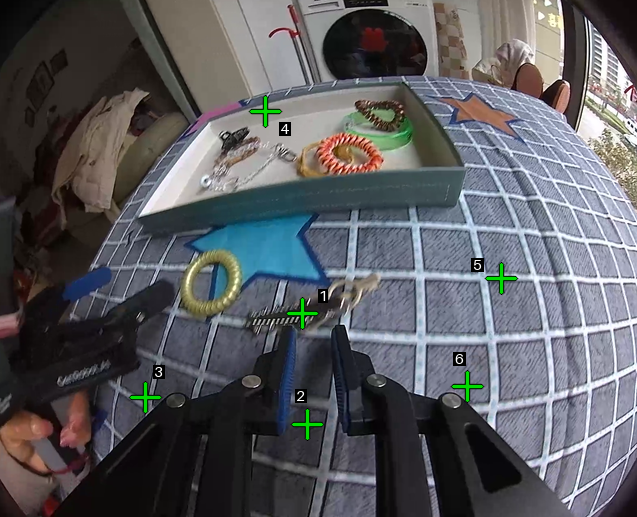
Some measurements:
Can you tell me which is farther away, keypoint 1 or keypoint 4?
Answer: keypoint 4
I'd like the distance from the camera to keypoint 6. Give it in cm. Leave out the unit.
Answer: 9.8
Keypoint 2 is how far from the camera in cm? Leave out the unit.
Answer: 10.6
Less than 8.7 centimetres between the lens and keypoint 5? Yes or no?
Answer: no
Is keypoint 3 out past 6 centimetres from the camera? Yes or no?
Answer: yes
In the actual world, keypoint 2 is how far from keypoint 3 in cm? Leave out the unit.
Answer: 12.3
